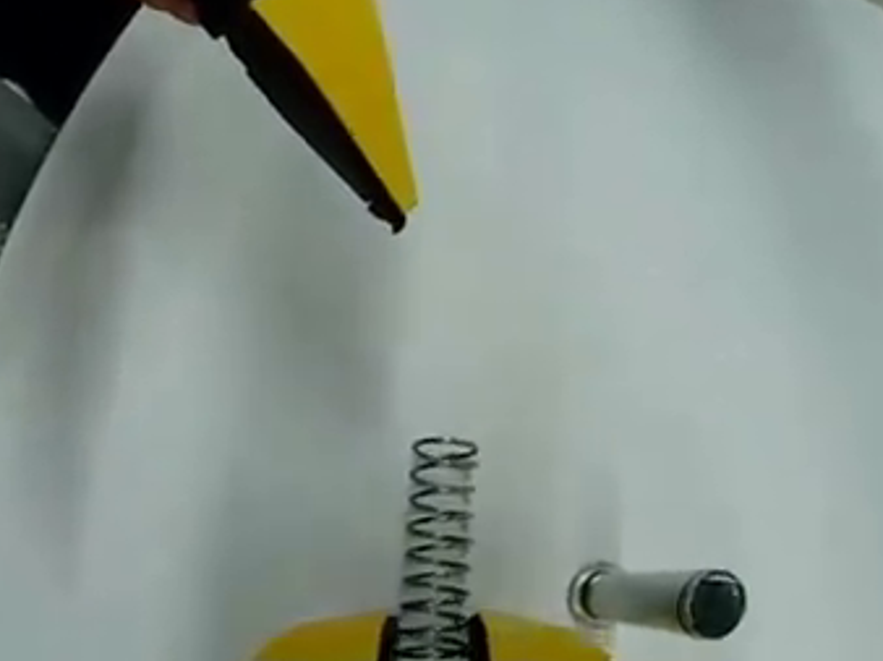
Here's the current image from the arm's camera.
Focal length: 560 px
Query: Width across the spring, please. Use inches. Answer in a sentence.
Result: The estimated width of the spring is 0.6 inches.
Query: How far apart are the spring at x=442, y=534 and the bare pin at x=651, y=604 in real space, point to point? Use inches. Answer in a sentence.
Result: The distance from the spring to the bare pin is 2.2 inches.
